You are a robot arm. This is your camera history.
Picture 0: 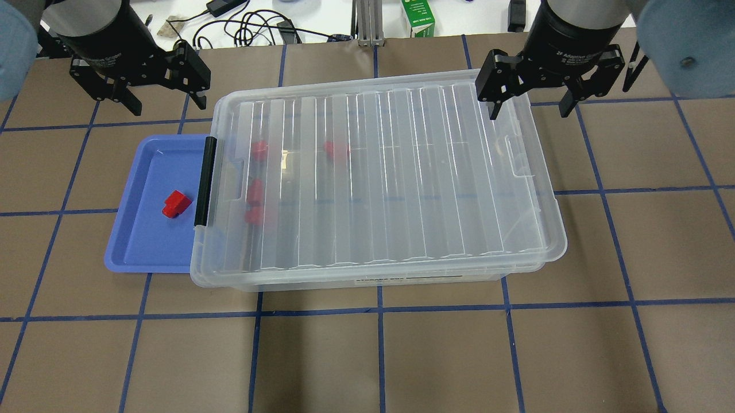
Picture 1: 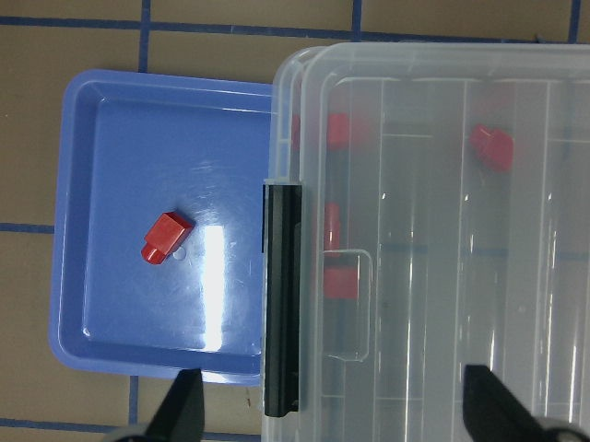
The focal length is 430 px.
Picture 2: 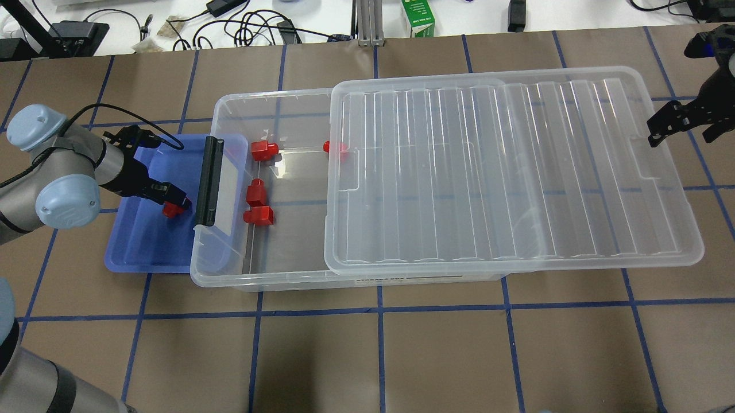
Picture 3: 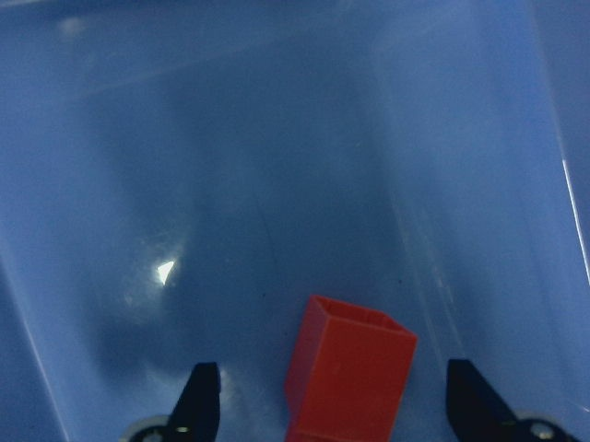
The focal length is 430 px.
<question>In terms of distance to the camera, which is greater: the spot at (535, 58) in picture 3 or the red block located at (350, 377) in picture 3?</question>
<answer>Seen from the camera, of the spot at (535, 58) in picture 3 and the red block located at (350, 377) in picture 3 the further one is the spot at (535, 58) in picture 3.</answer>
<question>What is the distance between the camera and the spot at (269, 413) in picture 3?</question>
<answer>The spot at (269, 413) in picture 3 is at a depth of 16.0 cm.</answer>
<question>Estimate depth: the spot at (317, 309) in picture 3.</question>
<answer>The camera sees the spot at (317, 309) in picture 3 at a depth of 14.5 cm.</answer>
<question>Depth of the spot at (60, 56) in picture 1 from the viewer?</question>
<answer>The spot at (60, 56) in picture 1 has a depth from the camera of 47.9 cm.</answer>
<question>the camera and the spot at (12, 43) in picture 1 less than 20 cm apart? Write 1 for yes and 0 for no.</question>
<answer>0</answer>
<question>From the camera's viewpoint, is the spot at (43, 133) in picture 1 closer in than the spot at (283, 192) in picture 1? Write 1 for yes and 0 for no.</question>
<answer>0</answer>
